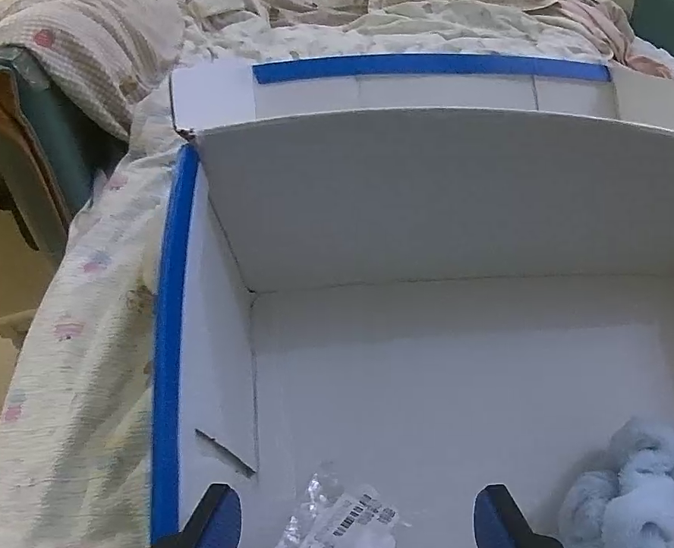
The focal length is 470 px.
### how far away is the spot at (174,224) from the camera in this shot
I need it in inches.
Close to 6.2 in.

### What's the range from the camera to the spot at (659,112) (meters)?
I'd estimate 0.321 m.

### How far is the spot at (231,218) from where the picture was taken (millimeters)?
I'd say 220 mm.

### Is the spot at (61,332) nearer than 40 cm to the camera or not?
yes

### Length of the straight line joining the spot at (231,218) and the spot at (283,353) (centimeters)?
Just about 8.3 cm.

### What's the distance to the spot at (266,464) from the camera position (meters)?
0.224 m, roughly.

